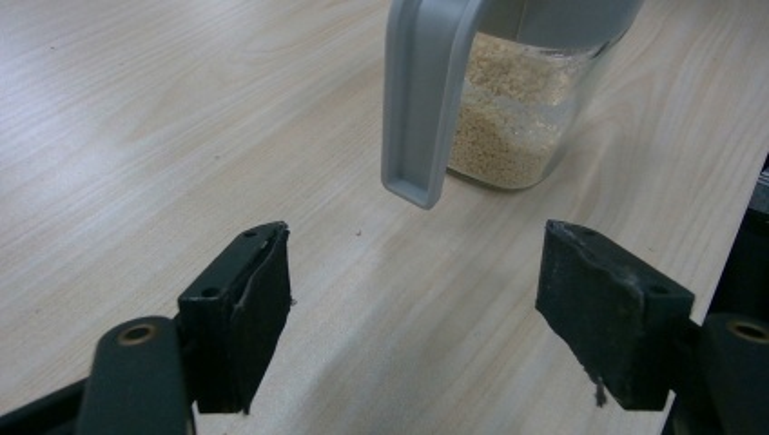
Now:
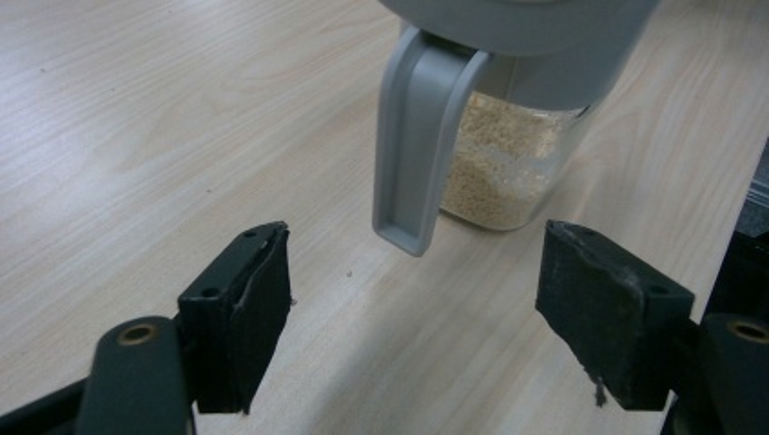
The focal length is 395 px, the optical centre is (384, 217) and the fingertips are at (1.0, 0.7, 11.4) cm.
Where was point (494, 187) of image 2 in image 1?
[505, 140]
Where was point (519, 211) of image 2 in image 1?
[531, 167]
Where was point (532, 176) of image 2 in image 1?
[544, 127]
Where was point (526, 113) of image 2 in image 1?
[537, 60]
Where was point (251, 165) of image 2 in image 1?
[259, 132]
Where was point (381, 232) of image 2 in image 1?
[390, 186]
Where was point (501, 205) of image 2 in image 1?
[512, 160]
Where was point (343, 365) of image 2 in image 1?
[353, 320]
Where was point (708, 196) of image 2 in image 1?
[727, 155]
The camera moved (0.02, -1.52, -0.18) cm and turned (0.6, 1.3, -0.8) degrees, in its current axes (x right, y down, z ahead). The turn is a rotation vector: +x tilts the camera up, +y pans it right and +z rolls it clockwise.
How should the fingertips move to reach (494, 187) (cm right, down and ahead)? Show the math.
Match in image 1: (505, 140)
Lens distortion: small
Without the rotation = (505, 140) rotated by (-0.6, -1.3, 0.8) degrees = (496, 146)
Shift in y = 146 - 187 = -41 px
Pixels from centre = 146 - 217 = -71 px
Depth = (focal length · move down - pixels from centre · move ahead) / shift = (395 · (-1.52) - (-71) · (-0.18)) / (-41) = (-600.4 - 12.78) / (-41) = -613.18 / (-41) = 15.0 cm
Right of the camera = (x - centre x) · depth / focal length = (494 - 384) · 15.0 / 395 = 4.2 cm
Down from the camera = (y - centre y) · depth / focal length = (187 - 217) · 15.0 / 395 = -1.1 cm
Offset = (right, down, depth) - fingertips = (4.2, -1.1, 15.0) - (1.0, 0.7, 11.4) = (3.2, -1.8, 3.6) cm
Between the fingers? no
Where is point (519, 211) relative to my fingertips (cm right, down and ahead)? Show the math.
Match in image 1: (531, 167)
Lens distortion: small
Without the rotation = (531, 167) rotated by (-0.6, -1.3, 0.8) degrees = (521, 174)
Shift in y = 174 - 211 = -37 px
Pixels from centre = 174 - 217 = -43 px
Depth = (focal length · move down - pixels from centre · move ahead) / shift = (395 · (-1.52) - (-43) · (-0.18)) / (-37) = (-600.4 - 7.74) / (-37) = -608.14 / (-37) = 16.4 cm
Right of the camera = (x - centre x) · depth / focal length = (519 - 384) · 16.4 / 395 = 5.6 cm
Down from the camera = (y - centre y) · depth / focal length = (211 - 217) · 16.4 / 395 = -0.2 cm
Offset = (right, down, depth) - fingertips = (5.6, -0.2, 16.4) - (1.0, 0.7, 11.4) = (4.6, -0.9, 5.0) cm
Between the fingers? no
